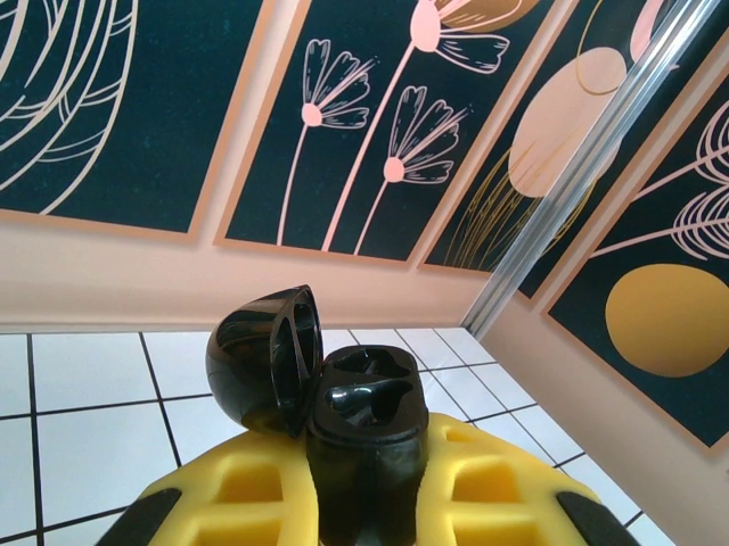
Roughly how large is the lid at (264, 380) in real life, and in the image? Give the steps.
True size ≈ 2.5 cm
Edges: (264, 297), (264, 431)
Size in pixels = 431 − 297 = 134 px
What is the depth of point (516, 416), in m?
0.70
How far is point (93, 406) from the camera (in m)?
0.40
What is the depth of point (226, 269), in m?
0.55
